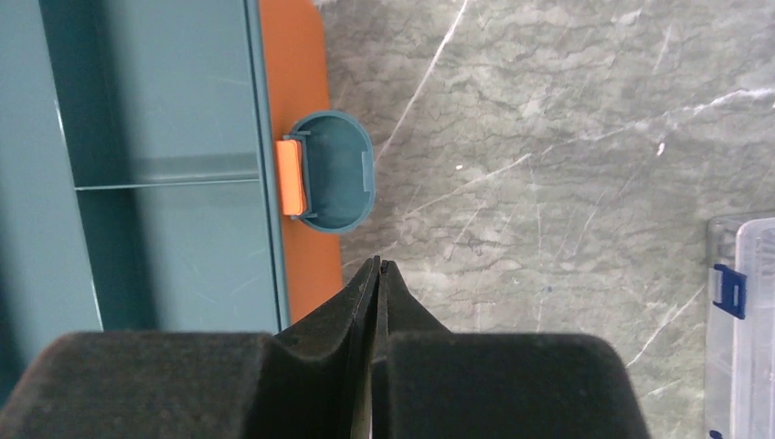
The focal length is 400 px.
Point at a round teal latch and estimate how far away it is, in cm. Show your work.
Pixel: (337, 153)
Endpoints: (324, 111), (343, 232)
Apparent span = √((343 - 324)² + (232 - 111)²) = 122 px
Real span ≈ 5.4 cm
Distance from the camera = focal length · real span / apparent span = 400 · 5.4 / 122 = 17.7 cm
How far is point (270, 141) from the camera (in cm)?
15.5
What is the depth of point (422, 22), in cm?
24.9
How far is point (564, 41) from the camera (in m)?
0.246
